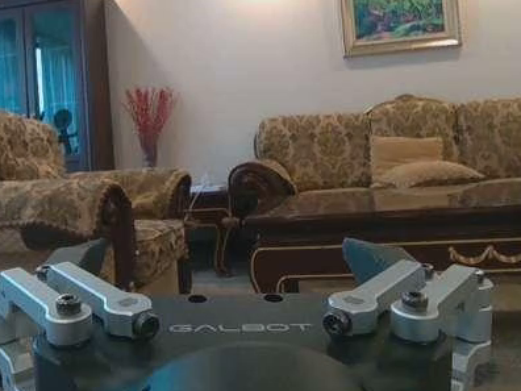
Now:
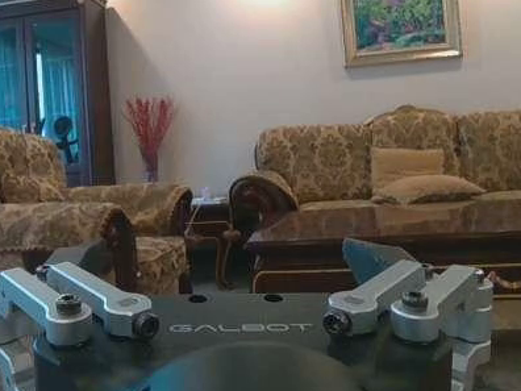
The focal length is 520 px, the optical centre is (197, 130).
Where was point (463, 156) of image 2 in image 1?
[462, 144]
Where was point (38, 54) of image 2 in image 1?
[38, 45]
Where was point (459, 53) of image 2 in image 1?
[458, 42]
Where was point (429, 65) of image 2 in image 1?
[428, 54]
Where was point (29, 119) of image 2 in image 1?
[28, 109]
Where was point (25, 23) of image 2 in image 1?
[25, 12]
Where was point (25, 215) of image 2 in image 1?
[24, 190]
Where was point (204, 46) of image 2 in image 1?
[203, 36]
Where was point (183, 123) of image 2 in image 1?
[182, 113]
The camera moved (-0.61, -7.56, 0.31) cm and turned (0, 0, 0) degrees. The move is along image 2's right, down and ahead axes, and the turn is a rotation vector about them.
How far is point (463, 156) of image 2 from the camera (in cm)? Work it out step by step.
In image 1: (462, 144)
Lens distortion: small
Without the rotation = (462, 144) rotated by (0, 0, 0) degrees = (462, 144)
Shift in y = 144 - 156 = -12 px
Pixels from centre = 144 - 130 = 14 px
Depth = (focal length × move down - pixels from centre × move ahead) / shift = (520 × (-7.56) - 14 × 0.31) / (-12) = (-3931.2 - 4.34) / (-12) = -3935.54 / (-12) = 328.0 cm
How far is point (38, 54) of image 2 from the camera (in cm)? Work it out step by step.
In image 1: (38, 45)
Lens distortion: small
Without the rotation = (38, 45) rotated by (0, 0, 0) degrees = (38, 45)
Shift in y = 45 - 54 = -9 px, too small to triangulate
Depth by eye ≈ 383.9 cm
